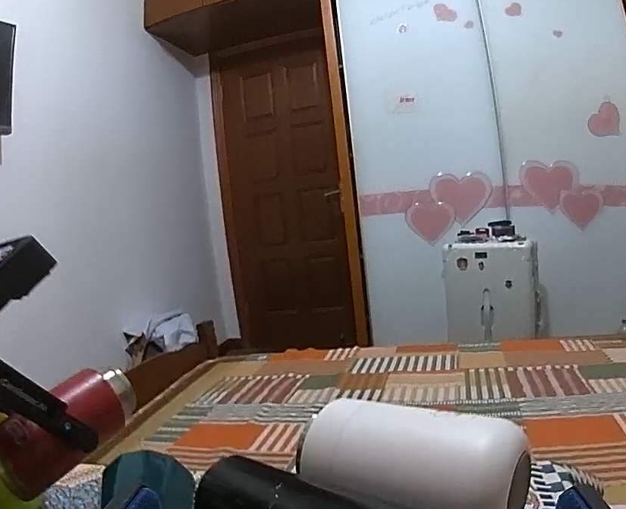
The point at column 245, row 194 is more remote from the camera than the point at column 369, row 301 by 0.73 m.
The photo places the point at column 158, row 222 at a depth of 2.44 m.
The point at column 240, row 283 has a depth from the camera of 3.03 m.
